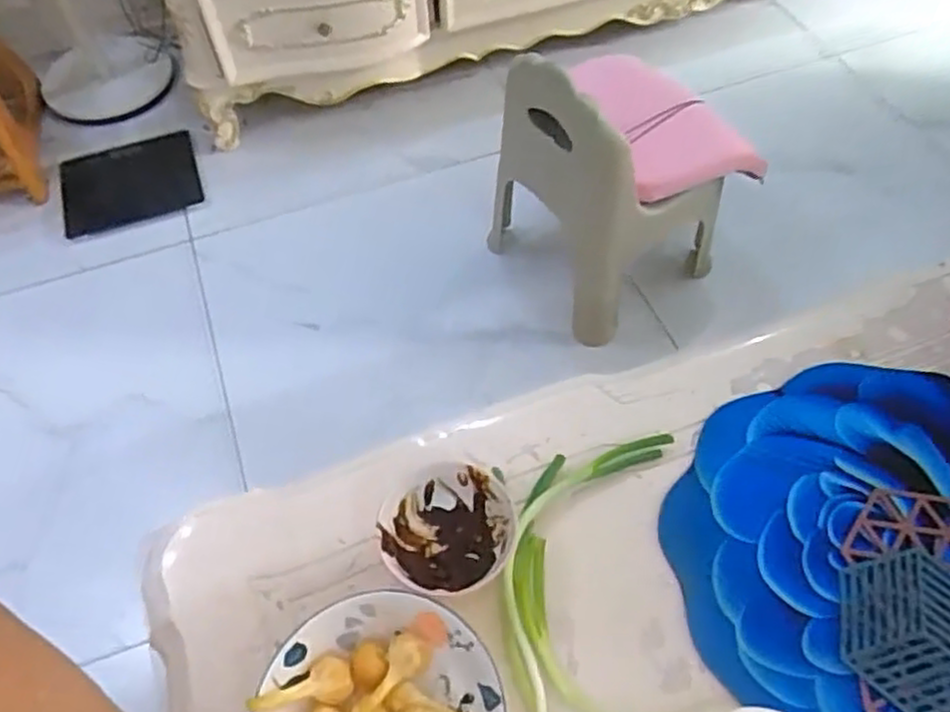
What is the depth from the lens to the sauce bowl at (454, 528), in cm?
61.1
